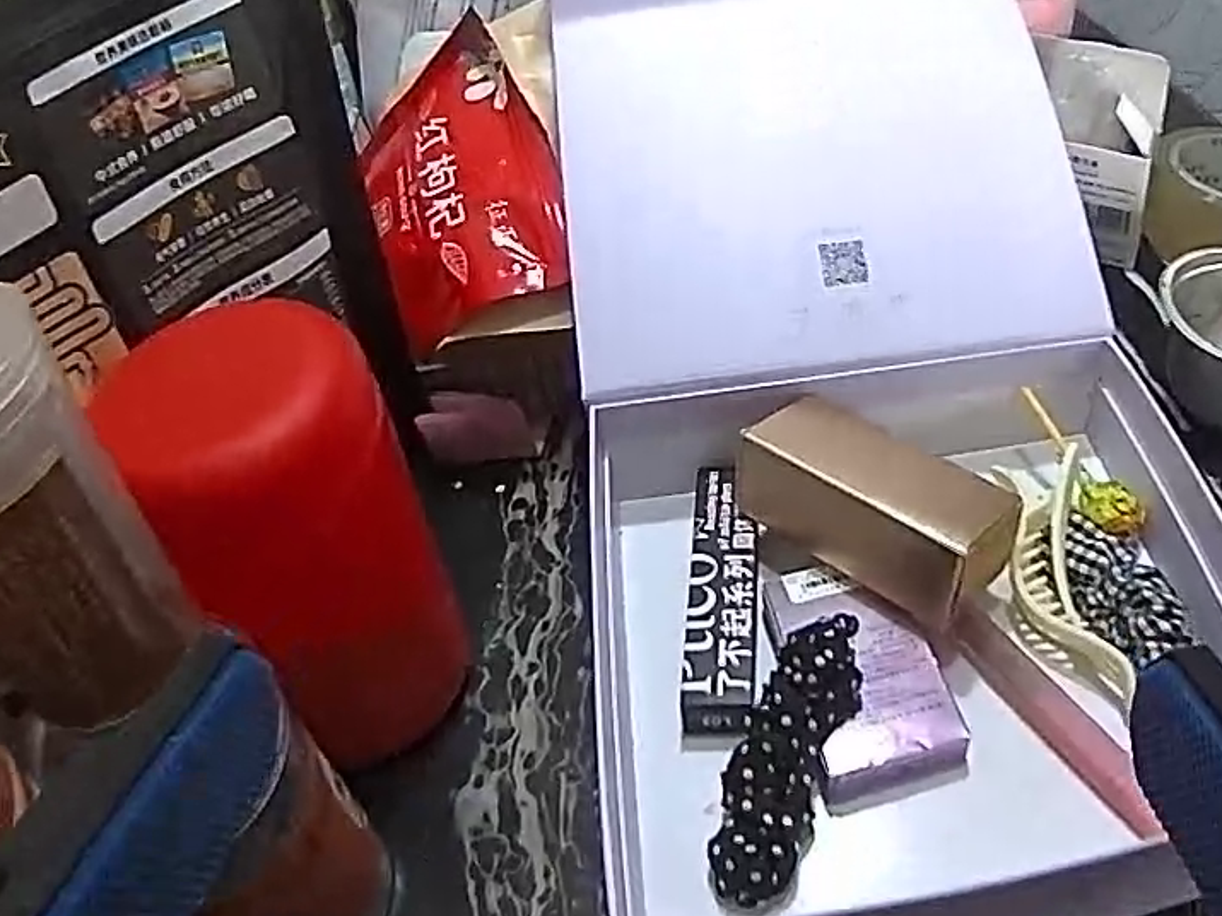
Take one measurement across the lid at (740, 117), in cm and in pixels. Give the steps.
Physical size ≈ 21.9 cm
Opposite edges: (561, 136), (1045, 85)
Apparent size = √((1045 − 561)² + (136 − 85)²) = 487 px
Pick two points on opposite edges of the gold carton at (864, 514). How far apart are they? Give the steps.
Physical size ≈ 5.1 cm
Opposite edges: (833, 565), (908, 445)
Apparent size = √((908 − 833)² + (565 − 445)²) = 142 px
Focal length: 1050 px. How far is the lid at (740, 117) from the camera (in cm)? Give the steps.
Depth = focal length × physical size ÷ apparent size = 1050 × 21.9 ÷ 487 = 47.2 cm
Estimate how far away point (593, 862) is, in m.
0.315
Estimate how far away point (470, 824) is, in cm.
32.9
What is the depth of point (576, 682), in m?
0.376
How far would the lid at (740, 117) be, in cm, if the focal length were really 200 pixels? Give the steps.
Depth = focal length × physical size ÷ apparent size = 200 × 21.9 ÷ 487 = 9.0 cm
